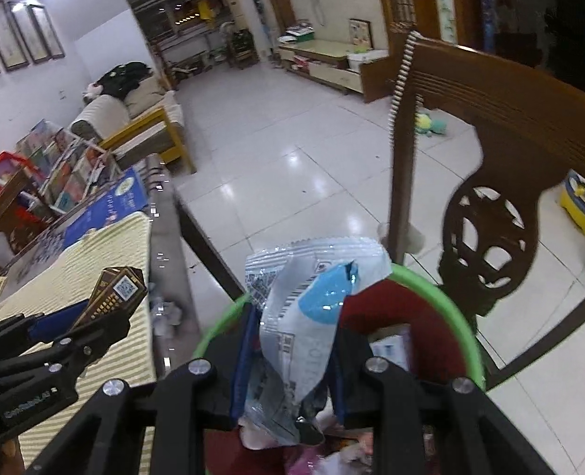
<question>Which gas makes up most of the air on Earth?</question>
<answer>nitrogen</answer>
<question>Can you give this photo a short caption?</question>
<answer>A black gripper holds a crumpled wrapper over an open container with a green rim.</answer>
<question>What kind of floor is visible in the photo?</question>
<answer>pale, smooth tiles</answer>
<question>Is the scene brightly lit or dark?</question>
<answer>brightly lit</answer>
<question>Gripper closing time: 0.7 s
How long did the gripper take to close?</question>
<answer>0.7 s</answer>
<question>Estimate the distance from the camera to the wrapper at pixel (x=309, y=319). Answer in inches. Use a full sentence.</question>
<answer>Measured from the camera, the wrapper at pixel (x=309, y=319) is 3.5 inches away.</answer>
